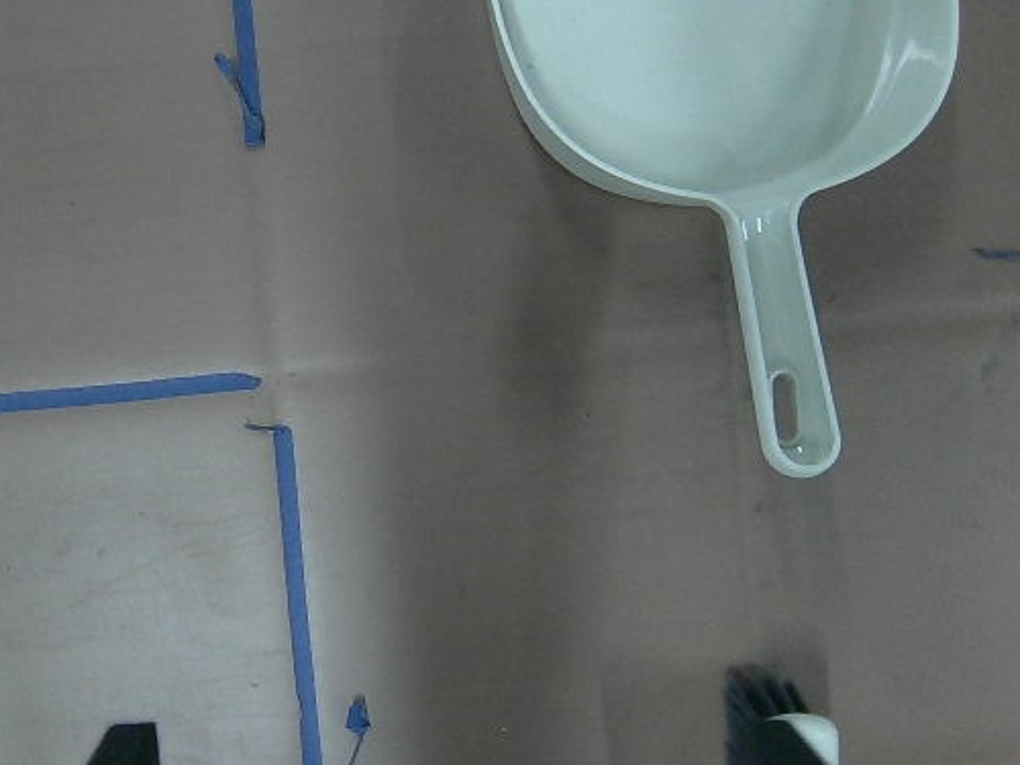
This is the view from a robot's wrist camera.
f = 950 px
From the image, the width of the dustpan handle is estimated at 0.031 m.
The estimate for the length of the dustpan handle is 0.124 m.
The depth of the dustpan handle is 0.422 m.
